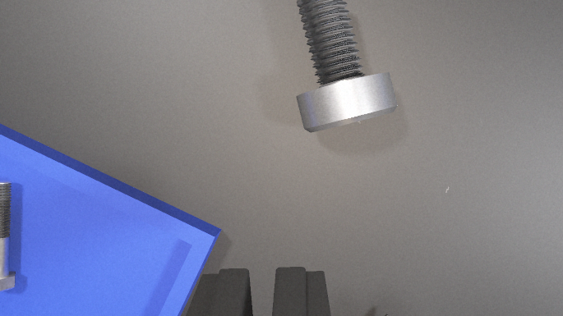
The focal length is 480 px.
| fingers-to-bolt at pixel (338, 67) vertical offset, gripper frame | Up 3.0 cm |
| sideways offset of the bolt at pixel (338, 67) from fingertips | Right 1.8 cm |
| the tray at pixel (71, 234) left or right of hand | Left |
